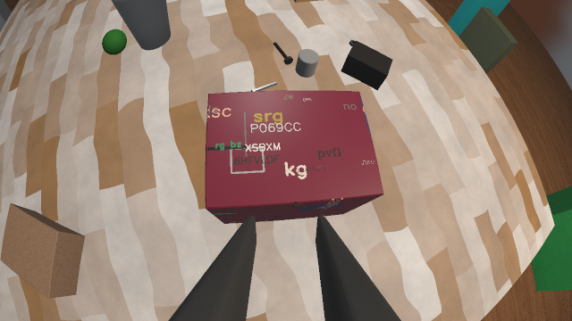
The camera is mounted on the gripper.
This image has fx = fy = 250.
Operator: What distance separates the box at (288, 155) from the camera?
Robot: Roughly 16.8 centimeters.
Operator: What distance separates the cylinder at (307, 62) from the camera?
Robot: Roughly 28.2 centimeters.
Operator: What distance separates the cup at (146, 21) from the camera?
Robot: Roughly 25.1 centimeters.
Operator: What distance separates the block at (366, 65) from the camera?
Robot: Roughly 28.8 centimeters.
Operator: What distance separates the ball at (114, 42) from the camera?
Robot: Roughly 26.9 centimeters.
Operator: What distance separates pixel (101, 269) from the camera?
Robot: Roughly 20.0 centimeters.
